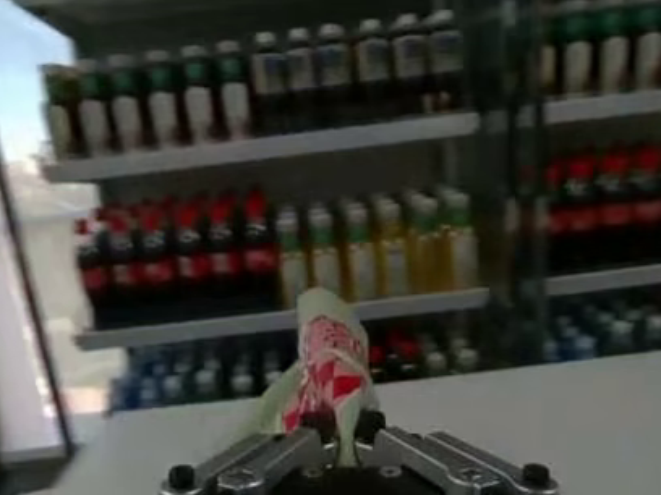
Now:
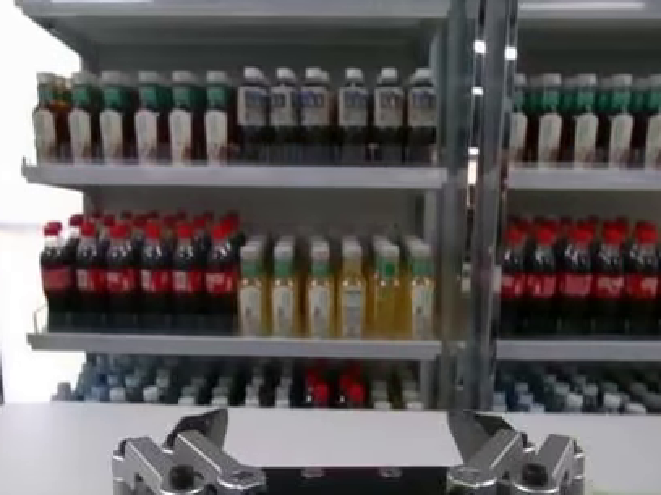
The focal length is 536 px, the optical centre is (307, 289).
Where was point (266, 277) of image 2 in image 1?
[305, 247]
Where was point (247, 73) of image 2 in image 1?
[259, 39]
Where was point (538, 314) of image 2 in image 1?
[581, 247]
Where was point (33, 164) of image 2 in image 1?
[53, 163]
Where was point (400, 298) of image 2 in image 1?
[441, 250]
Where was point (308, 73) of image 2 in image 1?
[323, 30]
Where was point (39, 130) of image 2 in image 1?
[53, 126]
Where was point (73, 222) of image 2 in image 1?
[98, 217]
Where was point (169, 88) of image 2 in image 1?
[180, 65]
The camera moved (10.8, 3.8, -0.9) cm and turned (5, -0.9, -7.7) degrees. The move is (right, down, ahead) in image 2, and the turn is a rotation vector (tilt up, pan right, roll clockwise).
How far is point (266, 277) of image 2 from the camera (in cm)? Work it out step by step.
In image 1: (305, 247)
Lens distortion: small
Without the rotation = (305, 247) rotated by (-5, 0.9, 7.7) degrees = (316, 294)
Parallax in x = 316 - 266 = 50 px
Pixels from centre = 316 - 307 = 9 px
Depth = (focal length * move right - pixels from centre * move ahead) / parallax = (536 * 10.8 - 9 * (-0.9)) / 50 = (5788.8 - (-8.1)) / 50 = 5796.9 / 50 = 115.9 cm
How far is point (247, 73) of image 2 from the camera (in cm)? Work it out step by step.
In image 1: (259, 39)
Lens distortion: small
Without the rotation = (259, 39) rotated by (-5, 0.9, 7.7) degrees = (299, 91)
Parallax in x = 299 - 247 = 52 px
Pixels from centre = 299 - 307 = -8 px
Depth = (focal length * move right - pixels from centre * move ahead) / parallax = (536 * 10.8 - (-8) * (-0.9)) / 52 = (5788.8 - 7.2) / 52 = 5781.6 / 52 = 111.2 cm
